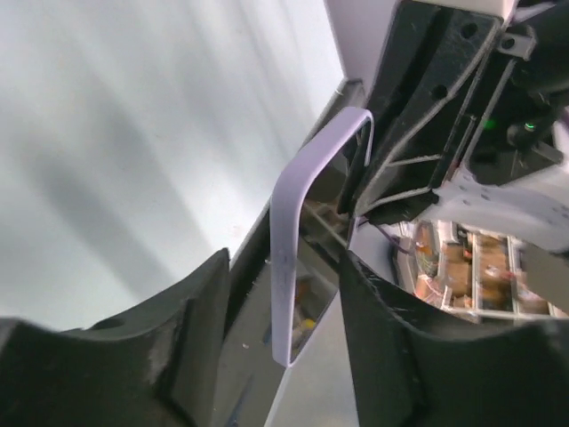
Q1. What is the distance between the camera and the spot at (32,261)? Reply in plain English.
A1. The spot at (32,261) sits about 7.4 in away.

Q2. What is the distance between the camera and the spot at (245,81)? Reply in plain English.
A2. The spot at (245,81) sits about 14.2 in away.

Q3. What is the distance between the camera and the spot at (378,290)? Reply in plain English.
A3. The spot at (378,290) sits about 3.8 in away.

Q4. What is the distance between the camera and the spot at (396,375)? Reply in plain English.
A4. The spot at (396,375) sits about 2.6 in away.

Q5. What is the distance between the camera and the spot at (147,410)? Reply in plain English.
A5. The spot at (147,410) sits about 2.6 in away.

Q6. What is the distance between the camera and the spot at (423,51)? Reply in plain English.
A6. The spot at (423,51) sits about 7.5 in away.

